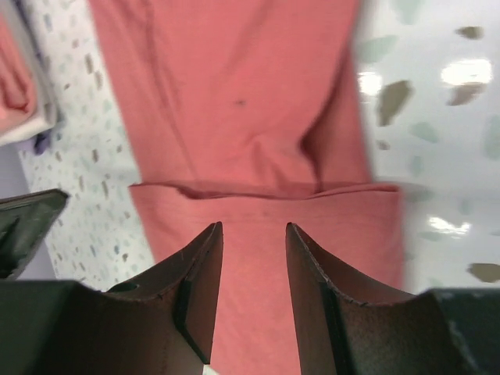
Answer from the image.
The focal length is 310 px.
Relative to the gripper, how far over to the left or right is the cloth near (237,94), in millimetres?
left: 13 mm
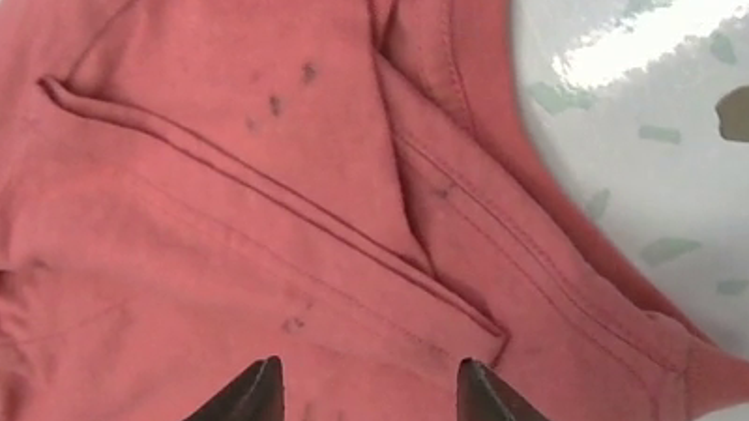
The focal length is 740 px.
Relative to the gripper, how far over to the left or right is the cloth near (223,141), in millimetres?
left: 49 mm
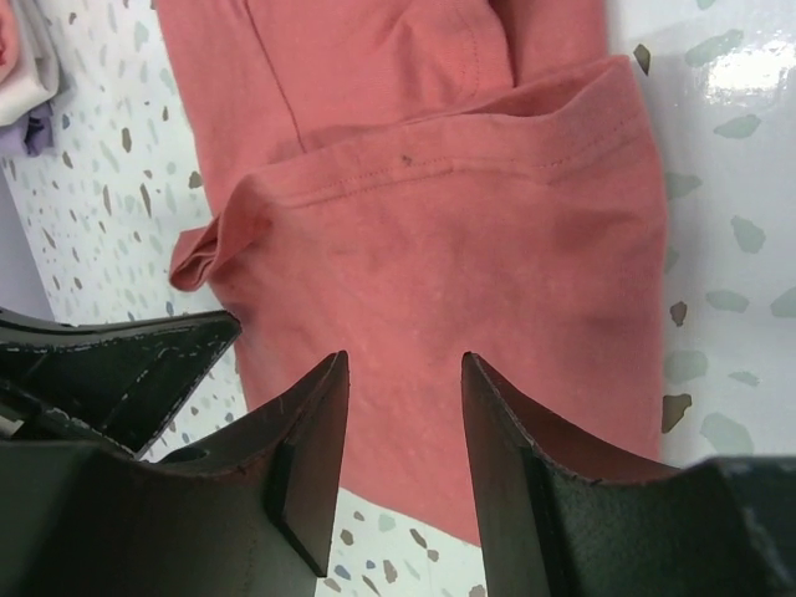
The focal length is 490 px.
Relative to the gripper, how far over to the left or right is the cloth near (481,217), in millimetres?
right: 29 mm
